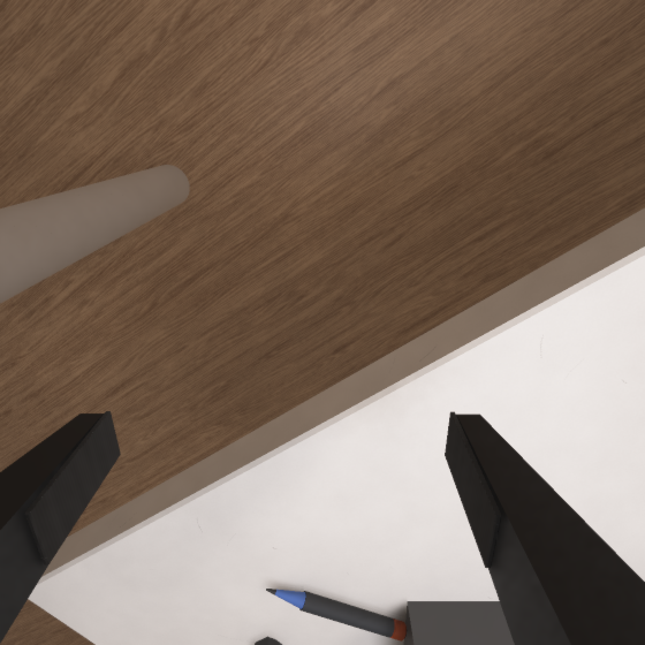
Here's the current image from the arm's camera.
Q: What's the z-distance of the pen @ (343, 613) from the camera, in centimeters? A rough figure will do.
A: 24
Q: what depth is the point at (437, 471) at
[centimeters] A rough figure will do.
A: 21
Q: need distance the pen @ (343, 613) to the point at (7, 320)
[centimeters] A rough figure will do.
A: 125
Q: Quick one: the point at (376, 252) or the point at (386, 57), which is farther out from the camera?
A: point at (376, 252)
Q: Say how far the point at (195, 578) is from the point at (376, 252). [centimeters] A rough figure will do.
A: 89
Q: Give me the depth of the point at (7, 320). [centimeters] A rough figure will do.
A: 115
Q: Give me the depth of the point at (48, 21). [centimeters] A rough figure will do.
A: 87
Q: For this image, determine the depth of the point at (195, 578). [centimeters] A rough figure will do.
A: 24
